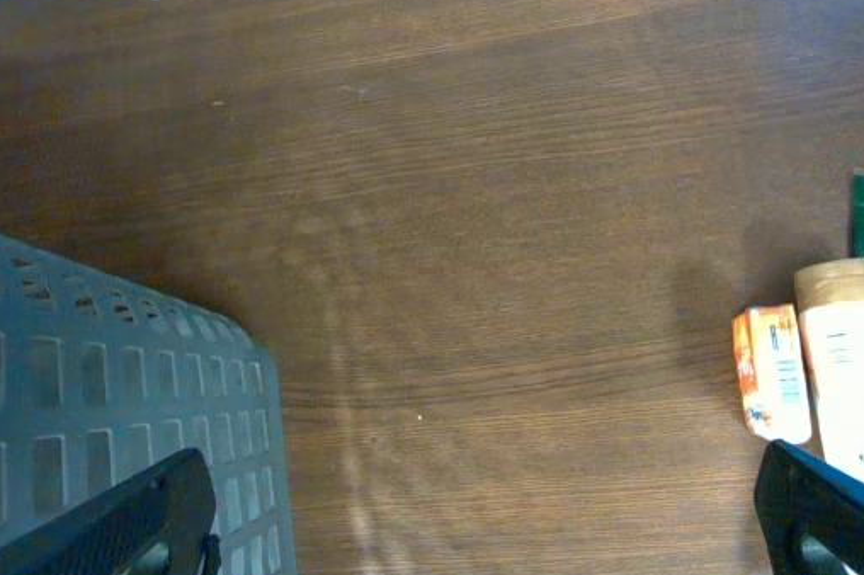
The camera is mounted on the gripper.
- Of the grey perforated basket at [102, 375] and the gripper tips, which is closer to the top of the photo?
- The grey perforated basket at [102, 375] is nearer the top of the photo than the gripper tips.
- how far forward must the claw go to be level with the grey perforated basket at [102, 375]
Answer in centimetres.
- Along the gripper's pointing direction, the grey perforated basket at [102, 375] lies ahead of the fingertips by 11.1 cm.
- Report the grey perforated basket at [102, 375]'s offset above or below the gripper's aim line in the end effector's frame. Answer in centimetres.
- In the gripper's frame, the vertical correction needed to align with the grey perforated basket at [102, 375] is 5.9 cm down.
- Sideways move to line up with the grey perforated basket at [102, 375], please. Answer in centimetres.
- I need to move sideways to line up with the grey perforated basket at [102, 375], and the move is 15.6 cm left.
